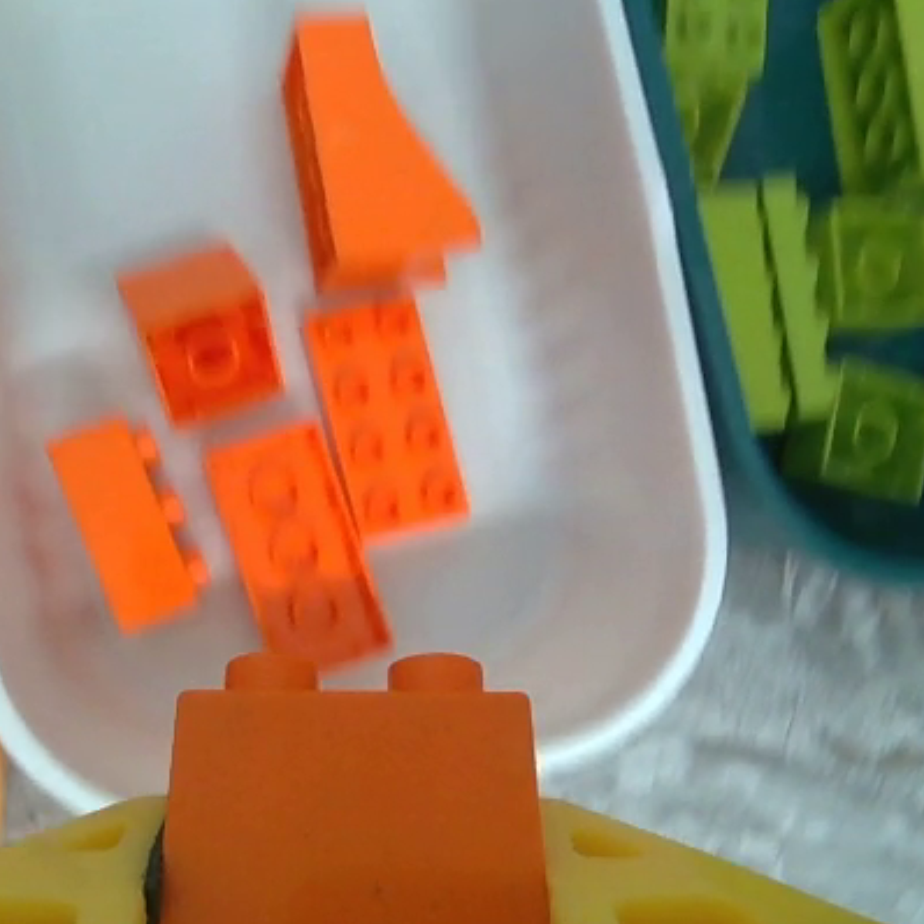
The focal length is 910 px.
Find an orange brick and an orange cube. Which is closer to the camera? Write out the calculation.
Orange brick: pixel (356, 890), depth ≈ 7.5 cm
Orange cube: pixel (196, 305), depth ≈ 21.9 cm
Compare the depths: 7.5 < 21.9
Closer: orange brick
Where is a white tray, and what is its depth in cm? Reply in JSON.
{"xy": [77, 107], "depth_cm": 24.4}
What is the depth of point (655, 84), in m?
0.206
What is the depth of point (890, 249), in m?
0.257
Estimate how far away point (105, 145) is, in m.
0.246
